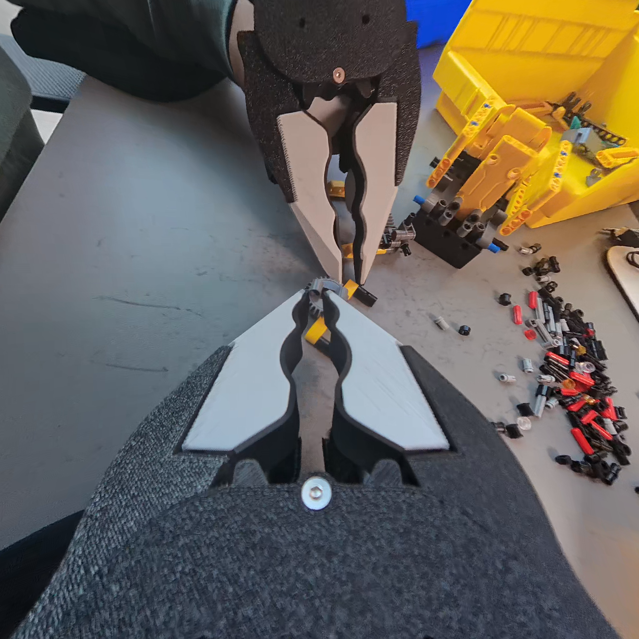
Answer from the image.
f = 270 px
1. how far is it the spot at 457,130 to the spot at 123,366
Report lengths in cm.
38.1 cm
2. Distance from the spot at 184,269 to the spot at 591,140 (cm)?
48.0 cm
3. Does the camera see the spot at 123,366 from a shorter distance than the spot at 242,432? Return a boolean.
false
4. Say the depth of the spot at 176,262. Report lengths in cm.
17.2 cm
